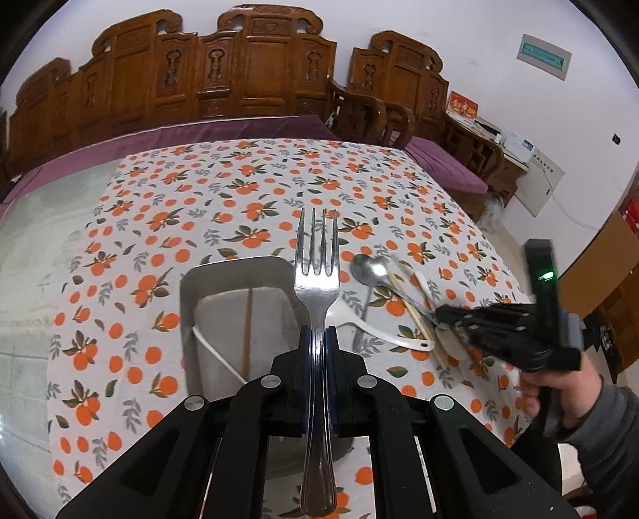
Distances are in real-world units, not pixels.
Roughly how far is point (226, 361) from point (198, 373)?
33mm

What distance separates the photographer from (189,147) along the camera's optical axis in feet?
1.712

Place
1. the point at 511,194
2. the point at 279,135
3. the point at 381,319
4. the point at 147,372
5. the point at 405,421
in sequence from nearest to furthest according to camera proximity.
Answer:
the point at 405,421 < the point at 147,372 < the point at 381,319 < the point at 279,135 < the point at 511,194

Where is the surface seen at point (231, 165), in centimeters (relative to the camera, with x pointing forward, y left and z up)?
(48.0, 18.7, 20.3)

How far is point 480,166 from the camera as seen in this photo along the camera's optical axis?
1.119m

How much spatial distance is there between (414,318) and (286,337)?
168 mm

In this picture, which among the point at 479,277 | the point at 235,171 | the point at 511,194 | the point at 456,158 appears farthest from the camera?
the point at 511,194

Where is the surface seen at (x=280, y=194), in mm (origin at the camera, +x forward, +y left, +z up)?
(433, 70, 118)

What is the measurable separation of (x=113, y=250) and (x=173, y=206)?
0.129m

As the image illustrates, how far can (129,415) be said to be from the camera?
0.514 feet

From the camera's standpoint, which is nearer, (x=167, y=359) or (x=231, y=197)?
(x=167, y=359)

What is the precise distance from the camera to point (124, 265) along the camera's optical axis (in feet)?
0.886

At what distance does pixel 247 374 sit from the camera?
22.1 centimetres

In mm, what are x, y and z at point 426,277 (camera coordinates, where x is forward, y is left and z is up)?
(364, -168, -28)

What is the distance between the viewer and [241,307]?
0.270 m

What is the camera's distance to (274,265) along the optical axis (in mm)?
267

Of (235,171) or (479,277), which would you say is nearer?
(479,277)

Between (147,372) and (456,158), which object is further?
(456,158)

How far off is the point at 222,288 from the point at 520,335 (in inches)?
12.16

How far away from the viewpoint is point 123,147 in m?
0.723

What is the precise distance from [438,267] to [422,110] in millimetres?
1381

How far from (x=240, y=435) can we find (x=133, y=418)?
0.226m

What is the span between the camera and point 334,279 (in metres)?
0.144
